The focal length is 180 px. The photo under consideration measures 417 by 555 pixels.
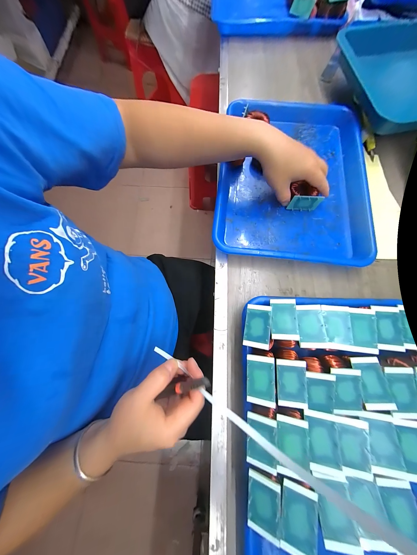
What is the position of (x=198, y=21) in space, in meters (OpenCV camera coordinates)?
(-0.043, -1.084, 0.746)

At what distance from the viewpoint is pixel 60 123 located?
16.1 centimetres

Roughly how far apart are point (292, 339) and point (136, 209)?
1245mm

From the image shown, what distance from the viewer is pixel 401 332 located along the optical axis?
20.5cm

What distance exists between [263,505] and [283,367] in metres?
0.13

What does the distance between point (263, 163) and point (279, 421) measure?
1.061ft

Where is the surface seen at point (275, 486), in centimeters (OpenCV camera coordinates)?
(6.3, 19.7, 16.6)

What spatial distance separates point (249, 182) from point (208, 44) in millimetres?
1013

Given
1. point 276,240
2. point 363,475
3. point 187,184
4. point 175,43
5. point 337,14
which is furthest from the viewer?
point 187,184

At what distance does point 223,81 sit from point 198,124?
1.003 feet

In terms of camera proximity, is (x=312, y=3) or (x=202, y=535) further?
(x=202, y=535)

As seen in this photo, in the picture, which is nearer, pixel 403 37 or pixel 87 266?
pixel 87 266

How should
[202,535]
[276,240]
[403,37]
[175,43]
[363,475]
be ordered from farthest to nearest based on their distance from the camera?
[175,43], [202,535], [403,37], [276,240], [363,475]

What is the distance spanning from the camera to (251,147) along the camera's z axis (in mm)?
237

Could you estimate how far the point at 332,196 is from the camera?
0.32 m

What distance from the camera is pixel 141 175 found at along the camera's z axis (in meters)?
1.23

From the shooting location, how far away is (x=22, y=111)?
0.446ft

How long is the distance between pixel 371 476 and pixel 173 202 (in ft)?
4.21

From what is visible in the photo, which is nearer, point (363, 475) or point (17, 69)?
point (17, 69)

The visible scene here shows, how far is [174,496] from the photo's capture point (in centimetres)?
74.7

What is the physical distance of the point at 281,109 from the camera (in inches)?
13.86

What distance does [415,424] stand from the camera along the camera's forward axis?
18.2 centimetres

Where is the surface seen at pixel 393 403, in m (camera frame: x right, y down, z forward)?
(0.192, 0.132, 0.183)
